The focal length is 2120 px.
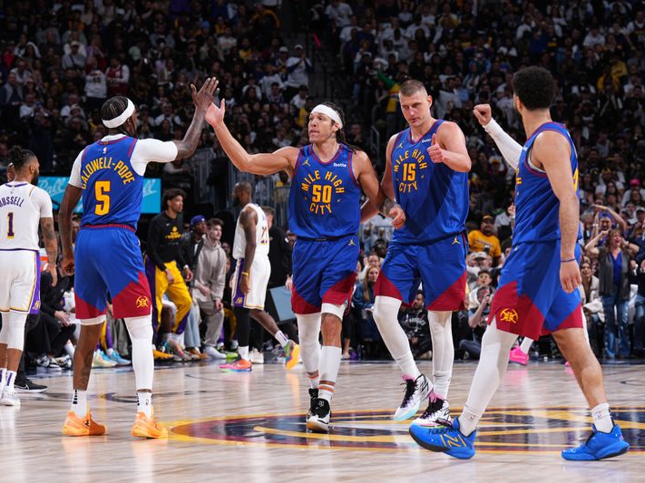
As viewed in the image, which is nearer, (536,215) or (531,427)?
(536,215)

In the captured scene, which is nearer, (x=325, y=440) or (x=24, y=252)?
(x=325, y=440)

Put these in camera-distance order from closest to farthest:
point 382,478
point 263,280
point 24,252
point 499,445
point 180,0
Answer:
point 382,478
point 499,445
point 24,252
point 263,280
point 180,0

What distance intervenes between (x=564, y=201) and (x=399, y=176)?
3.71 m

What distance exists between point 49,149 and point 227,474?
965 inches

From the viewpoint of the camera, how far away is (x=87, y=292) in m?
12.9

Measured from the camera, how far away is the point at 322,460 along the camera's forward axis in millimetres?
10383

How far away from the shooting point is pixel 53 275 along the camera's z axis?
17201 mm

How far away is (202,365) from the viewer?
2610 centimetres

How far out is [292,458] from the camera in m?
10.6

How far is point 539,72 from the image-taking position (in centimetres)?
1071

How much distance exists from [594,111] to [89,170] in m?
28.0

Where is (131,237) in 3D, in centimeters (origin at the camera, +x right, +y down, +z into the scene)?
(-115, -2, 1275)

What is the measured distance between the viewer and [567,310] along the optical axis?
1041 cm

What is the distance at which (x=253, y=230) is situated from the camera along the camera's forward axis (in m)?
23.5

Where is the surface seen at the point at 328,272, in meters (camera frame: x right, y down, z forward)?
(0.04, 0.20, 13.39)

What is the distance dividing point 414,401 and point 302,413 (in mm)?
1462

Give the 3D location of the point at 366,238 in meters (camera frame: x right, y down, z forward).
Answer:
(0.68, -0.04, 33.18)

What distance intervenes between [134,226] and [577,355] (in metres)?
3.52

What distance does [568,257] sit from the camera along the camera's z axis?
9.95 metres

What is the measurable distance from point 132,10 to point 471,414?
31.8 meters

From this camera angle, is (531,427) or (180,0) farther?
(180,0)

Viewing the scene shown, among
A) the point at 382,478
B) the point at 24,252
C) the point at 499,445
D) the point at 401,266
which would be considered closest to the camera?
the point at 382,478
